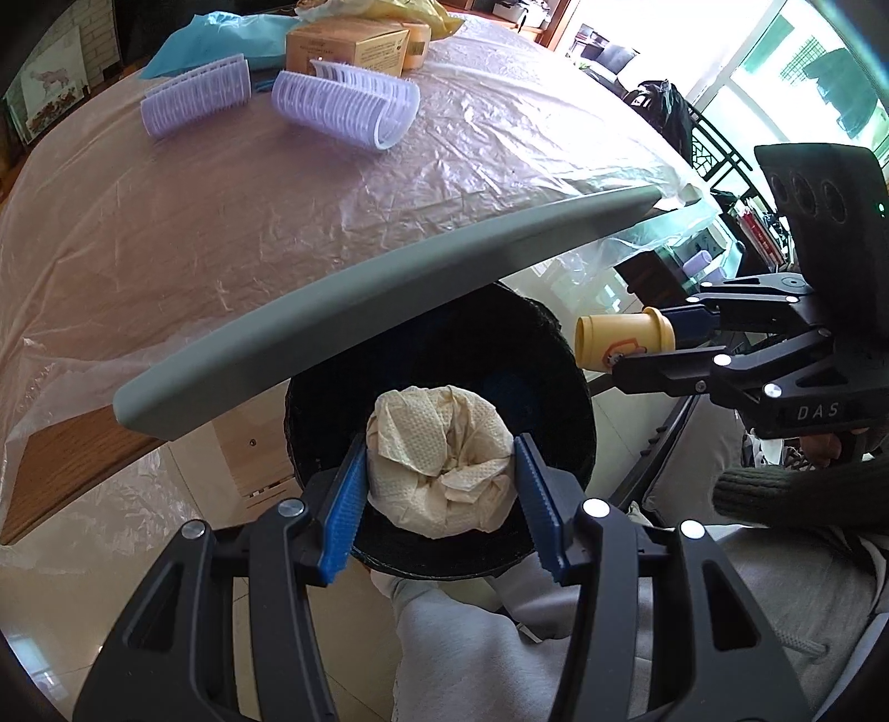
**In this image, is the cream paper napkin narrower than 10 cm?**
Yes.

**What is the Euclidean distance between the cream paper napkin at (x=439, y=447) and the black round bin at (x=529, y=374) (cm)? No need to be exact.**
21 cm.

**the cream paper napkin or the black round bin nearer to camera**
The cream paper napkin.

